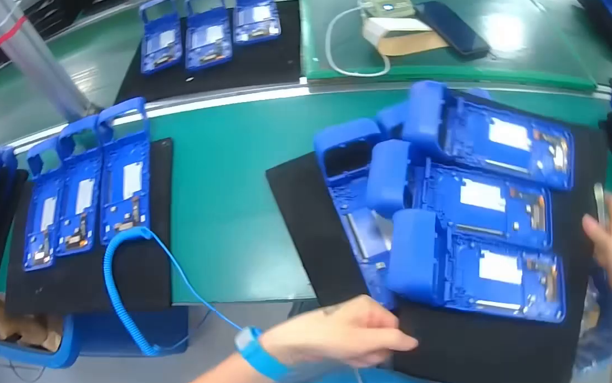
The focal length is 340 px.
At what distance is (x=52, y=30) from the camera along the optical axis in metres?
0.799

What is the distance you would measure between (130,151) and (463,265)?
1.558 feet

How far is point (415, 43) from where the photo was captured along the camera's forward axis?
0.528 meters

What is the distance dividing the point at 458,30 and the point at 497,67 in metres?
0.096

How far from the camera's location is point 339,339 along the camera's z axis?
0.836 feet

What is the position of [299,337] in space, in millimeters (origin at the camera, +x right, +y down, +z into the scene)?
(-5, 122, 267)

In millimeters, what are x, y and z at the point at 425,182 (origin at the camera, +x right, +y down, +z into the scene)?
(131, -11, 361)

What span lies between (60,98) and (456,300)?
64.3 cm

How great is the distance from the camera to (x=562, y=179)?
12.99 inches

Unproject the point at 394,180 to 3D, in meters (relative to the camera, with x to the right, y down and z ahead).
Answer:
(0.086, -0.011, 0.324)

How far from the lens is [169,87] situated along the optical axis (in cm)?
54.2

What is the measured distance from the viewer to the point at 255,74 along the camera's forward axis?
53.6 cm

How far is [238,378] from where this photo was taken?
10.96 inches

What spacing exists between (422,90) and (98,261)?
1.550ft

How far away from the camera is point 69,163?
1.533 ft

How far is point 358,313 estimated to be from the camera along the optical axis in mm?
280
